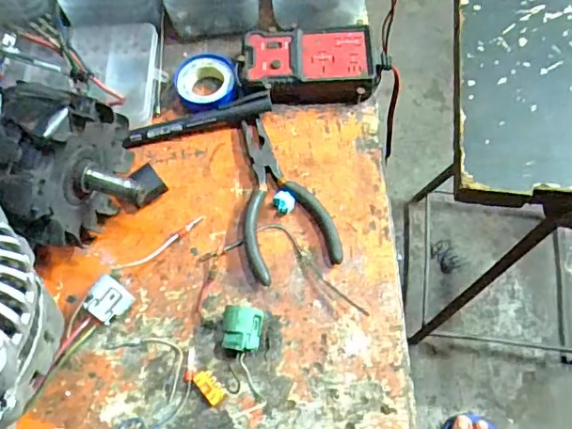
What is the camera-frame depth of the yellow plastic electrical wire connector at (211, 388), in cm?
34.8
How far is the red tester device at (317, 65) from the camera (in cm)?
43.6
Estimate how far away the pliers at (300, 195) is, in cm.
39.9
